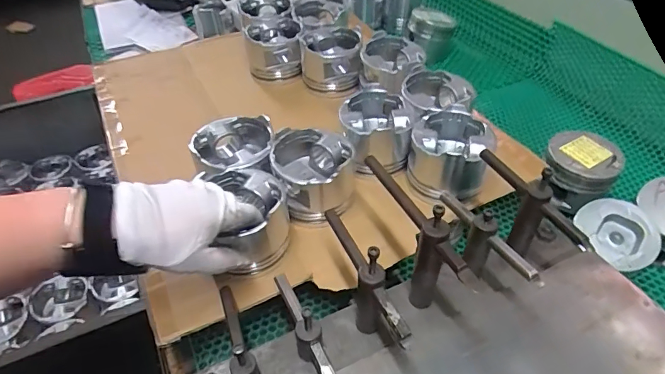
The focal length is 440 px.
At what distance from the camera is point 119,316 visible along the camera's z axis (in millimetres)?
679

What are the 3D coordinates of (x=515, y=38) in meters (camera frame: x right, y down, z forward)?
(0.418, -0.339, 1.012)

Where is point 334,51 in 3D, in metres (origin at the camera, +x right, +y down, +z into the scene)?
(0.003, -0.224, 0.733)

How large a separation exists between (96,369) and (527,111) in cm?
96.5

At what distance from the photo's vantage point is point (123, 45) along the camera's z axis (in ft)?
3.436

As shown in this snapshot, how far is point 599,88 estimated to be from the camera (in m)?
0.899

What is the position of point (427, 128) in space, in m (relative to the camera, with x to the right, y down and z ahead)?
(0.124, -0.076, 0.577)

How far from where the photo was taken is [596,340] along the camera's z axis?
1.333ft

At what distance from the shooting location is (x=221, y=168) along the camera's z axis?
52.3 centimetres

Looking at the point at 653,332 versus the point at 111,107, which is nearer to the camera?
the point at 653,332

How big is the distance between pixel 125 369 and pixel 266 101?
0.523 m

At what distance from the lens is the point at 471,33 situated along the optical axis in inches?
40.70

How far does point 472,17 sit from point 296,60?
50.0 cm

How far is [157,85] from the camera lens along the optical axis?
790 mm

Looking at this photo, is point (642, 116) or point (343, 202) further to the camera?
point (642, 116)

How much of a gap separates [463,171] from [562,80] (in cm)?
58.6

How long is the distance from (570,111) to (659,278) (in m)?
0.452

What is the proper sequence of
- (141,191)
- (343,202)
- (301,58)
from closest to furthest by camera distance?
(141,191), (343,202), (301,58)

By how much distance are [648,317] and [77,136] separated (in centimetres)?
123.7

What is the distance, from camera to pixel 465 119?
59.3 centimetres

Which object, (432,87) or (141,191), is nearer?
(141,191)

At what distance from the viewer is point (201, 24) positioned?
3.600 ft

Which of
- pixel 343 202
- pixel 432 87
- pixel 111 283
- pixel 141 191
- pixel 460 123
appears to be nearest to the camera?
pixel 141 191
